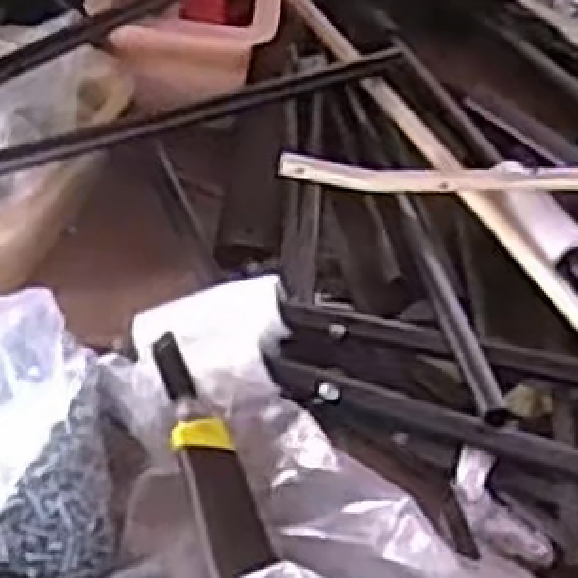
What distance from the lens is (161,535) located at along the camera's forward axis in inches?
26.75

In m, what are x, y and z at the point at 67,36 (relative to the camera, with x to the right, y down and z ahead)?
(-0.150, -0.170, 0.846)

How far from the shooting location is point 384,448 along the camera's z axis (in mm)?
709

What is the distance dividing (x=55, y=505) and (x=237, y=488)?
0.325ft

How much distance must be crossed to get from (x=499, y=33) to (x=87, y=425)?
0.516 m

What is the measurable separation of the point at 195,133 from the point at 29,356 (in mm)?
265

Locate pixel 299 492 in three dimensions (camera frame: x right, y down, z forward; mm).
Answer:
(6, 110, 677)

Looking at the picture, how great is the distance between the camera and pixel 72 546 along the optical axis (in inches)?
25.72

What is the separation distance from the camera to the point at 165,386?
693 millimetres

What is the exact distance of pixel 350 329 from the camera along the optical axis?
0.735 metres

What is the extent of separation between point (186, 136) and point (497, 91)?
245mm

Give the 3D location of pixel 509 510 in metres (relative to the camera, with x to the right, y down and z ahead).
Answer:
(0.123, 0.124, 0.703)

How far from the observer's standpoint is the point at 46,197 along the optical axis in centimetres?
78.6

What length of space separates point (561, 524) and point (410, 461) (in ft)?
0.290

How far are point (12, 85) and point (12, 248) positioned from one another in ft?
0.363

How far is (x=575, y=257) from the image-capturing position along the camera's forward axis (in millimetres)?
800

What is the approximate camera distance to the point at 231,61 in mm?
925

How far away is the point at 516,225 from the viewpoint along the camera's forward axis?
0.816 m
